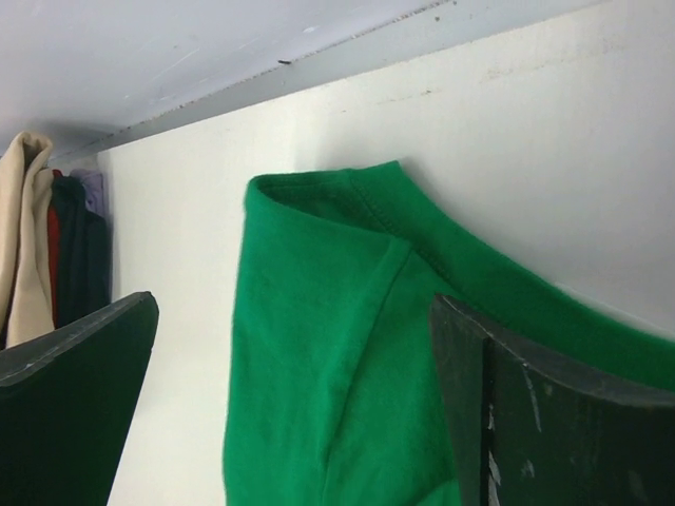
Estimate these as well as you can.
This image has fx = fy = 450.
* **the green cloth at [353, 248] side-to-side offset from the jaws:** Right 24 mm.
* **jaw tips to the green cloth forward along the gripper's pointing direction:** 28 mm.
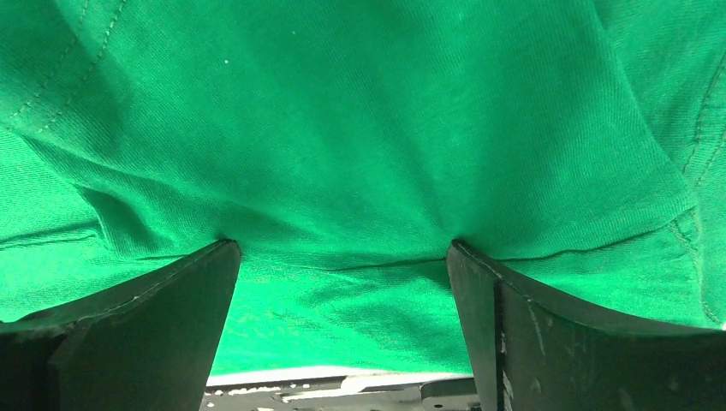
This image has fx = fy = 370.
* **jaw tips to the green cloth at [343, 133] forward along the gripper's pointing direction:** 7 mm.
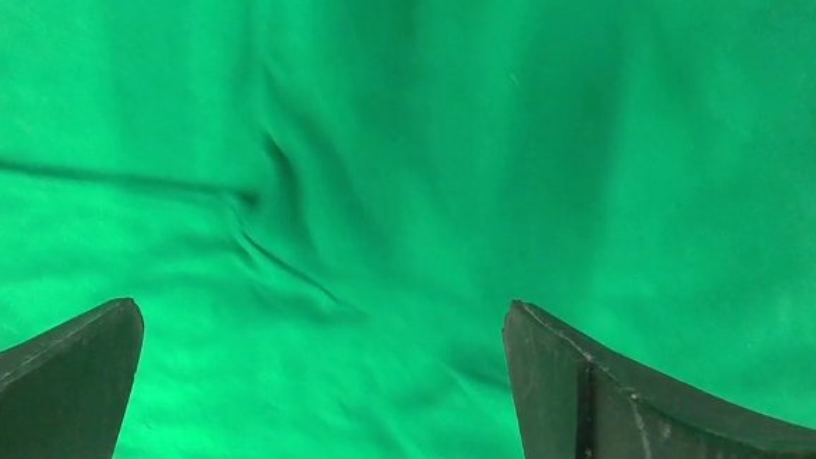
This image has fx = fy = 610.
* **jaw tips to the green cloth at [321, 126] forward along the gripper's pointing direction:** 67 mm.
